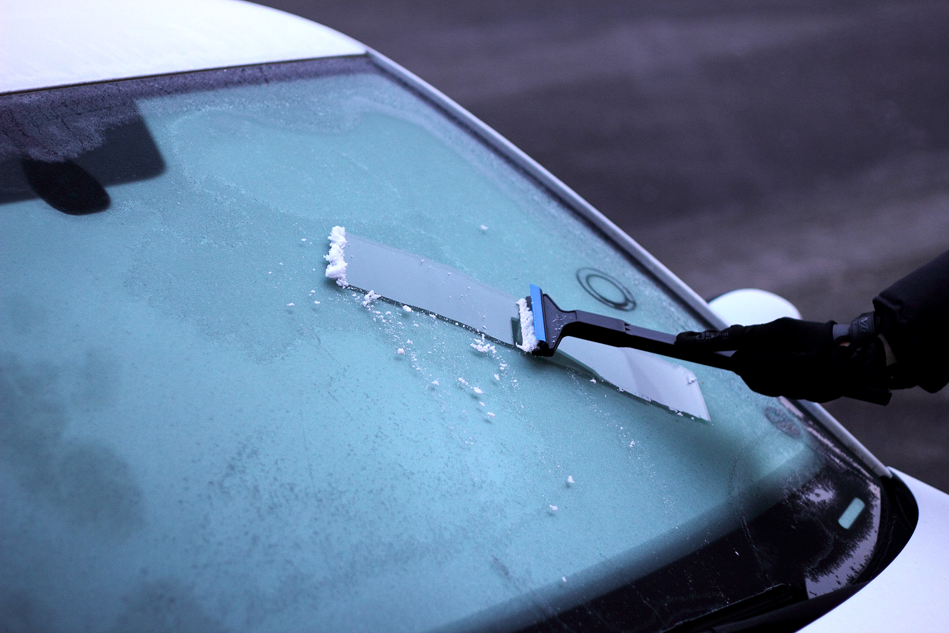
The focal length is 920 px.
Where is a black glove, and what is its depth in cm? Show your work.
Pixel: (797, 358)
Opposite edges: (676, 339), (887, 373)
Span in pixels = √((887 - 676)² + (373 - 339)²) = 214 px
True span ≈ 24.3 cm
Depth = focal length × true span / span in pixels = 920 × 24.3 / 214 = 104.5 cm
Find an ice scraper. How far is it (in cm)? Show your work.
Pixel: (620, 335)
Opposite edges: (520, 315), (887, 395)
Span in pixels = √((887 - 520)² + (395 - 315)²) = 376 px
True span ≈ 41.4 cm
Depth = focal length × true span / span in pixels = 920 × 41.4 / 376 = 101.3 cm
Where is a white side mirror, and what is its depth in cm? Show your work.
Pixel: (753, 307)
Opposite edges: (709, 305), (797, 309)
Span in pixels = √((797 - 709)² + (309 - 305)²) = 88 px
True span ≈ 12.8 cm
Depth = focal length × true span / span in pixels = 920 × 12.8 / 88 = 133.8 cm
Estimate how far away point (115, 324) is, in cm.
81.6
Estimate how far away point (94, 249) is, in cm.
86.5
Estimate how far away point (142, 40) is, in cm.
108.5
